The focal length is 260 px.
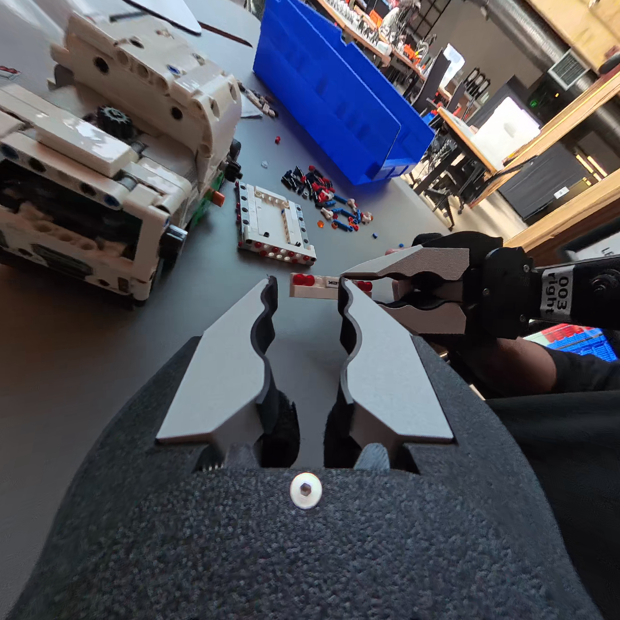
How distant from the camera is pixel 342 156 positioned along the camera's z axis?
16.26 inches

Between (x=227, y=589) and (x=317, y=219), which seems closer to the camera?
(x=227, y=589)

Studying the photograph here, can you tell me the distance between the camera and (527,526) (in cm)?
4.9

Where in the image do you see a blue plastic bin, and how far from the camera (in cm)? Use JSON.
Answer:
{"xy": [335, 90], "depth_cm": 37.3}

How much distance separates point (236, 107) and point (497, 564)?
21.4 cm

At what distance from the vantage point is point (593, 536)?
0.589ft

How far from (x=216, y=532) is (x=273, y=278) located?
0.361 ft

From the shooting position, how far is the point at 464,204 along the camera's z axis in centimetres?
402.2

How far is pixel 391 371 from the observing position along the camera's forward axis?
81 mm

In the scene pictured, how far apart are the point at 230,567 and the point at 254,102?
0.485 m

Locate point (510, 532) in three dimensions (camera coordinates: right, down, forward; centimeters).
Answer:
(3.7, 4.1, 4.7)

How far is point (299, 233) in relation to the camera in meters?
0.269

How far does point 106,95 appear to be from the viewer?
123 mm

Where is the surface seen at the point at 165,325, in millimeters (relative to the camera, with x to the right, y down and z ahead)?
(-89, 9, 161)

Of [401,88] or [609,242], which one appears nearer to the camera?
[609,242]

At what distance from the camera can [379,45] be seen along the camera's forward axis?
2.884 meters

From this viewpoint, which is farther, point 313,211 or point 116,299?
point 313,211

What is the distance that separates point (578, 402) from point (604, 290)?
0.516 ft
